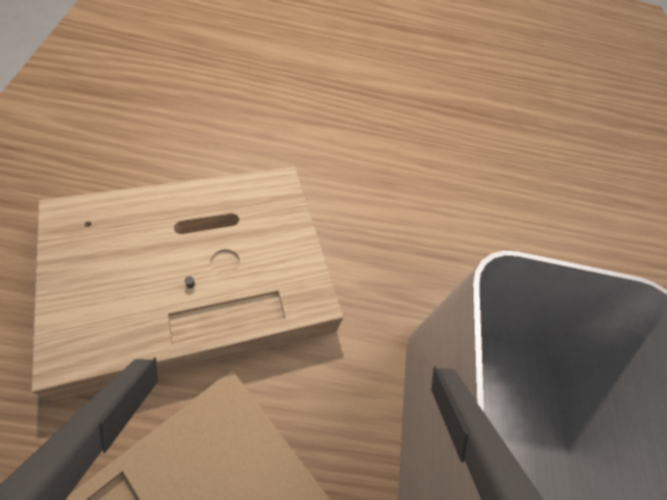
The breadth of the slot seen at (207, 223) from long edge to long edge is 0.011 m.
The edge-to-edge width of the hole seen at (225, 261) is 0.020 m.
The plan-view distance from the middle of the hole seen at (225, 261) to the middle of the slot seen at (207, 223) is 0.033 m.
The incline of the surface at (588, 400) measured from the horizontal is 90°.
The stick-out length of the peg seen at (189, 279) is 0.007 m.
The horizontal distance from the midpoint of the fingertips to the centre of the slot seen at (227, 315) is 0.069 m.
